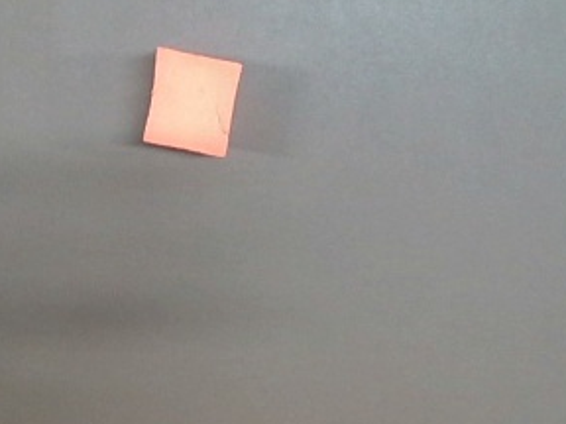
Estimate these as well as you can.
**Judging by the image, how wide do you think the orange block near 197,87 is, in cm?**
About 5.8 centimeters.

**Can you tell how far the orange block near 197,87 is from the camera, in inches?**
About 21.4 inches.

